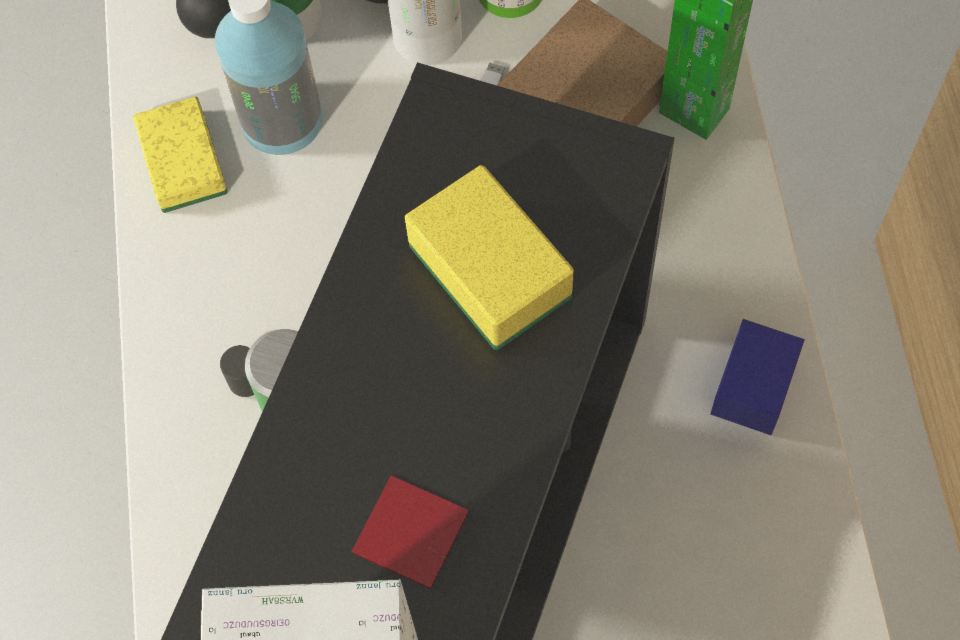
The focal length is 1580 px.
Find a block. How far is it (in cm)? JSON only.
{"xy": [757, 377], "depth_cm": 118.7}
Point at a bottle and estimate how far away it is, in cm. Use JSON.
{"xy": [269, 75], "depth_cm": 121.9}
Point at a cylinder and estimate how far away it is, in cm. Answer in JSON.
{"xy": [236, 370], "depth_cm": 120.7}
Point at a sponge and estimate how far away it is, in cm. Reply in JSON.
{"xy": [489, 257], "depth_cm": 92.2}
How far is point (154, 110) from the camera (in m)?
1.320
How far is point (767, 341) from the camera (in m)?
1.199
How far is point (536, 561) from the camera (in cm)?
116.5
